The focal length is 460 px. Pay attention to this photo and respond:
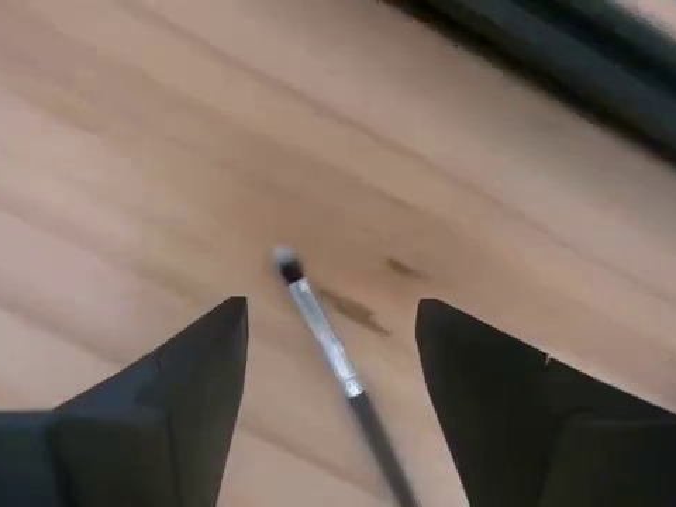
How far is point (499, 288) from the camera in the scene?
0.481ft

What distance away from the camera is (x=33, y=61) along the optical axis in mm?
122

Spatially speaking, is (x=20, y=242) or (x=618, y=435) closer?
(x=618, y=435)

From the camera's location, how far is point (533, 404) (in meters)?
0.065

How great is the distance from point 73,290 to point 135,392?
0.291 feet

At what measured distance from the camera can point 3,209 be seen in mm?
126

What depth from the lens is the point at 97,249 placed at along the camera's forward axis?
0.430 ft

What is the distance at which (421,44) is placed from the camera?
5.25 inches

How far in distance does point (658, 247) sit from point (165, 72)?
15.9 cm

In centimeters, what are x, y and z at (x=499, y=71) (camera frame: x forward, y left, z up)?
(13.7, -4.7, 5.3)

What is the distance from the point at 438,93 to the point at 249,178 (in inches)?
2.38

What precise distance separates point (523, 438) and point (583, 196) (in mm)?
101

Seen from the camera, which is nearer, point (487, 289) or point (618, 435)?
point (618, 435)

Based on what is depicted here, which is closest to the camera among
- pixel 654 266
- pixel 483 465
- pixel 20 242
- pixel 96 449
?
pixel 96 449

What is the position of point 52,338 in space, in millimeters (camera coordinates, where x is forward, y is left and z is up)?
(133, 88, -26)

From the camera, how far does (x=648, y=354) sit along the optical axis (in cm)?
15.5

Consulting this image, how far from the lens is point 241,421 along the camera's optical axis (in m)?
0.144

